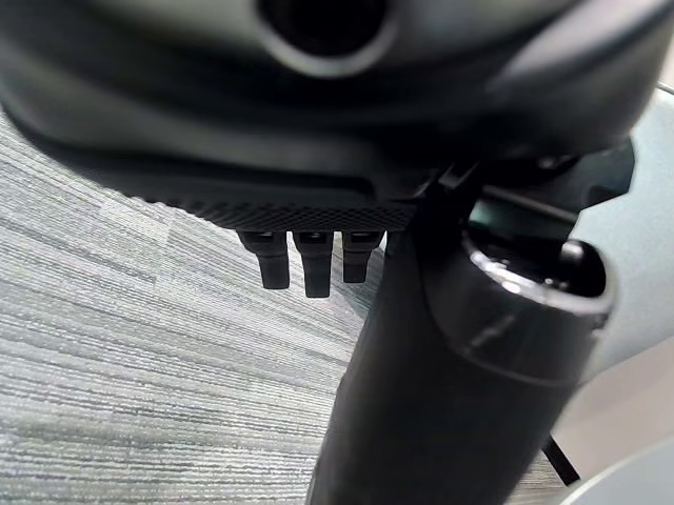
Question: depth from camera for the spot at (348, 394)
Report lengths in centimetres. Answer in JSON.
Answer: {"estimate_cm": 8.5}

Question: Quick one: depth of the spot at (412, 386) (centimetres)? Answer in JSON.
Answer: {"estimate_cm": 6.7}

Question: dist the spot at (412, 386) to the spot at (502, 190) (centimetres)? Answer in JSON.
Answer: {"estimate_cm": 4.2}

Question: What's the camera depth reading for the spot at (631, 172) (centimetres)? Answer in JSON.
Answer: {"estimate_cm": 6.3}

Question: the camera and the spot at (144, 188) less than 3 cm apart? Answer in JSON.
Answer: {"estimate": false}

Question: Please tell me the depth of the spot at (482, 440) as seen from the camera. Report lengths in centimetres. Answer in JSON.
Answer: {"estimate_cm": 6.4}

